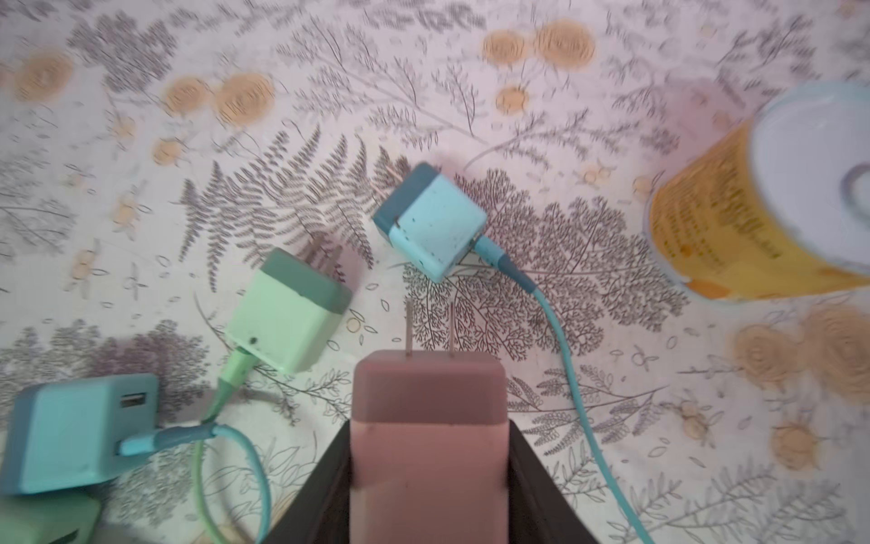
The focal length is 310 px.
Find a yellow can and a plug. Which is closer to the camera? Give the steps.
Yellow can: pixel (759, 220), depth ≈ 11.5 cm
Plug: pixel (430, 220), depth ≈ 14.9 cm
Compare the depths: 11.5 < 14.9
Answer: yellow can
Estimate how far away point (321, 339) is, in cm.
14.8
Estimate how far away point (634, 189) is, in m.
0.18
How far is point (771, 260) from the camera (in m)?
0.12
